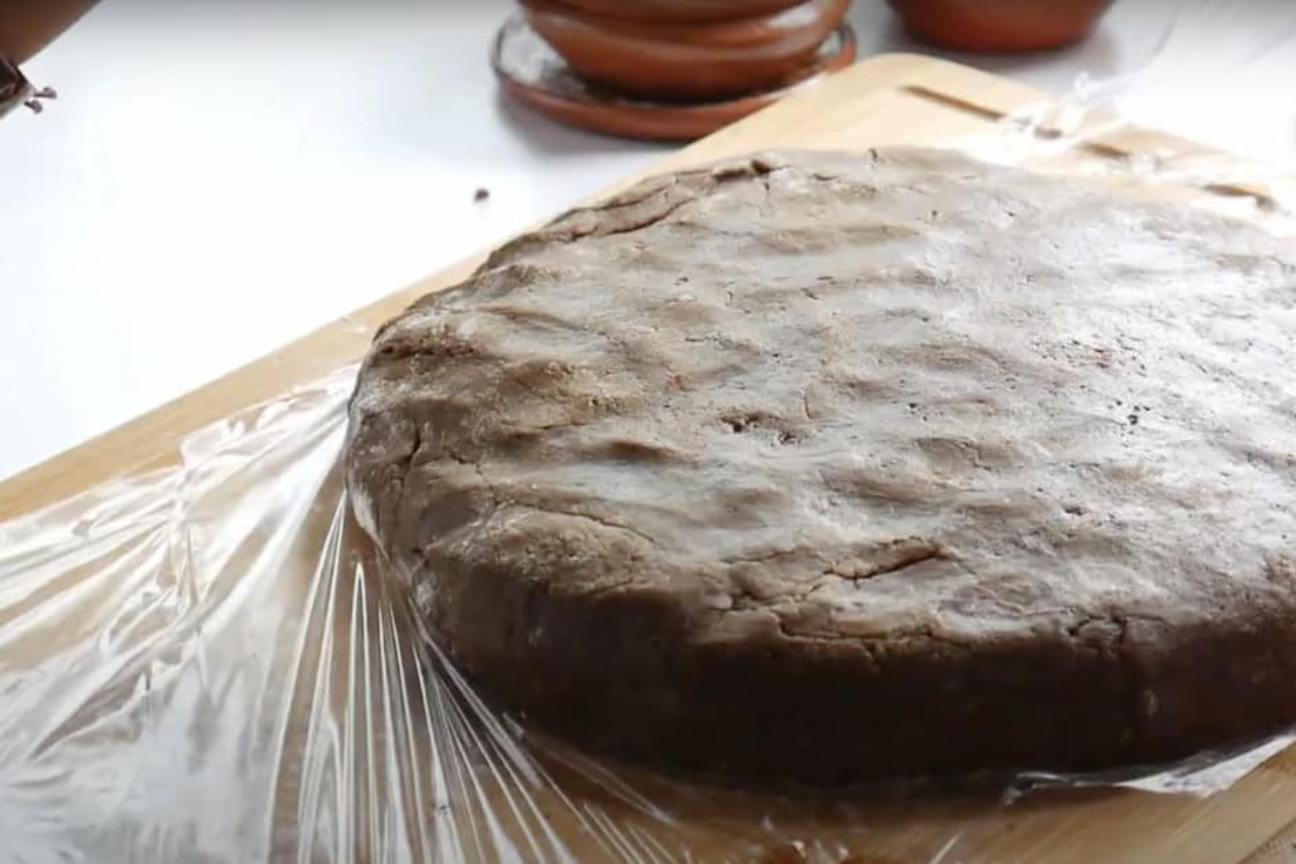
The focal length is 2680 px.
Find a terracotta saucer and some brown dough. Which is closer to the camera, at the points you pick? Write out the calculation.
Terracotta saucer: at (634, 114), depth ~ 98.7 cm
Brown dough: at (918, 471), depth ~ 67.2 cm
Compare the depths: 67.2 < 98.7
Closer to the camera: brown dough
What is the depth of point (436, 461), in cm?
69.6
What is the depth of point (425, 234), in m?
0.95
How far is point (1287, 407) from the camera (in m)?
0.70
